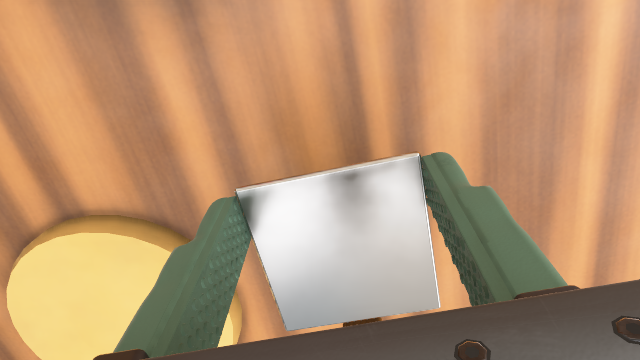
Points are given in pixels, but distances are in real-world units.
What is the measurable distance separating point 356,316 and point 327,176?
0.069 m

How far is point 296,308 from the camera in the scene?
0.571ft

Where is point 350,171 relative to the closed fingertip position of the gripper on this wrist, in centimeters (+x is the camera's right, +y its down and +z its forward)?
(0.7, -1.0, -0.9)

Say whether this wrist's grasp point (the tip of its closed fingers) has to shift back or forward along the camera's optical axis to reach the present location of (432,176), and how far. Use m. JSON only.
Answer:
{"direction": "back", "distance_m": 0.024}

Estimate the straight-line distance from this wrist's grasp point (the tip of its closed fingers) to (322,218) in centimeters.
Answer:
0.8

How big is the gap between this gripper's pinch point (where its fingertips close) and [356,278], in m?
0.038

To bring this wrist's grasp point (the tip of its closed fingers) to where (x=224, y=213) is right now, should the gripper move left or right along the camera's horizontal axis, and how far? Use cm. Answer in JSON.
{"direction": "left", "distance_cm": 3.8}

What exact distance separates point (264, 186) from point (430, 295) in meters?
0.084

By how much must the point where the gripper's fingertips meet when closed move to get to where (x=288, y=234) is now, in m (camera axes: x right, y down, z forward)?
(-0.017, 0.014, 0.004)

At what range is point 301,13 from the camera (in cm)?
18.0

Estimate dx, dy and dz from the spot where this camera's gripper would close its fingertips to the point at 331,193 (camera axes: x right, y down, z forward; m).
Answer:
(0.000, -0.002, -0.004)

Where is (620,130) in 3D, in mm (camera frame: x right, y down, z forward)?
(152, -25, 201)

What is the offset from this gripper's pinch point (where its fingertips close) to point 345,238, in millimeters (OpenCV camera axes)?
(6, 16, 4)

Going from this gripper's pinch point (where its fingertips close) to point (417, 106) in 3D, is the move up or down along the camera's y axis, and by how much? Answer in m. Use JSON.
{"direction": "up", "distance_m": 0.043}

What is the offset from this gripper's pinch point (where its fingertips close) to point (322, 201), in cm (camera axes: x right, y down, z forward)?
(-0.4, 0.1, -0.3)

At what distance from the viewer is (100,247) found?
222 mm

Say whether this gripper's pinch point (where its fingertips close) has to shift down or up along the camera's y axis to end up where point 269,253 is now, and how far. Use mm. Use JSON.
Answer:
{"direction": "down", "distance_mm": 23}

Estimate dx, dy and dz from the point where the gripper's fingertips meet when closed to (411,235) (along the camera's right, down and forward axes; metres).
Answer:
(0.031, 0.015, 0.003)

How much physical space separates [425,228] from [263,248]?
64 millimetres

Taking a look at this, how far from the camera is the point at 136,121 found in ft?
0.668
